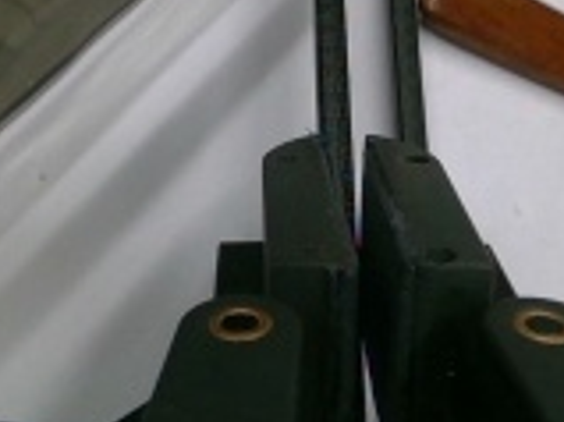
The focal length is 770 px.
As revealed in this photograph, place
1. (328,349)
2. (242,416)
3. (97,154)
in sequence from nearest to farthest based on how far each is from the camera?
(242,416)
(328,349)
(97,154)

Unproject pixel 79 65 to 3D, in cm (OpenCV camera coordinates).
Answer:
(-4.0, -2.9, 14.9)

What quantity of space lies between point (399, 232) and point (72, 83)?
0.088 meters

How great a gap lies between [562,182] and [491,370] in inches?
3.13

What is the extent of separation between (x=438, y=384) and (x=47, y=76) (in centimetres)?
9.6

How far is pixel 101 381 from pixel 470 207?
2.71 inches

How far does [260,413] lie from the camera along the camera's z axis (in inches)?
2.40

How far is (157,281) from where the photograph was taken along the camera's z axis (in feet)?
0.424

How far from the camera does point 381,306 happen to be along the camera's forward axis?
0.087m

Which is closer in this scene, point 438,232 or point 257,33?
point 438,232

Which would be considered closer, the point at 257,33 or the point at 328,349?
the point at 328,349

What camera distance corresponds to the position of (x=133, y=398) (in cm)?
12.0

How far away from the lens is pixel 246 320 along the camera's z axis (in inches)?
2.91

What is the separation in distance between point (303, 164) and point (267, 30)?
6.3cm

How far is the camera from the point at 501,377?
6.7 cm

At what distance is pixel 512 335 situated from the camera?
0.070m

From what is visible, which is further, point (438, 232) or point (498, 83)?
point (498, 83)

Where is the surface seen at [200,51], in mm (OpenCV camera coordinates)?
(-16, -32, 151)

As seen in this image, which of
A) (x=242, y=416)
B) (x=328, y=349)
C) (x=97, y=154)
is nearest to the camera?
(x=242, y=416)

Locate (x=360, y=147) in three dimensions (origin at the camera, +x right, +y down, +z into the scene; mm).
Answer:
(13, -11, 133)

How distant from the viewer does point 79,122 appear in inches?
5.64

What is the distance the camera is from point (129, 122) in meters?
0.144
